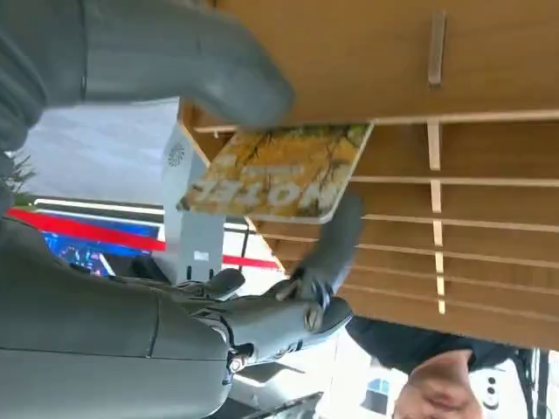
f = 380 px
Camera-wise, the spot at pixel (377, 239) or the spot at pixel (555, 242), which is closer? the spot at pixel (555, 242)
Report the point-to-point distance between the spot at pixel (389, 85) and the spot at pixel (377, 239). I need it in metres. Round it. 0.08 metres
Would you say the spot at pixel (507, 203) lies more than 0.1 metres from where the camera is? yes
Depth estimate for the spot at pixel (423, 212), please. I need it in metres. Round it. 0.16 metres
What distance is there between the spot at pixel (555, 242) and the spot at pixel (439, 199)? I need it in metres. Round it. 0.05 metres
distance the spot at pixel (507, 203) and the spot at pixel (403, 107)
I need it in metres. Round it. 0.06 metres
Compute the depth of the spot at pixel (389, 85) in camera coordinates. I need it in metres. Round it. 0.12 metres
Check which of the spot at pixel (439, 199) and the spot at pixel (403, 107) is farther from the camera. the spot at pixel (439, 199)
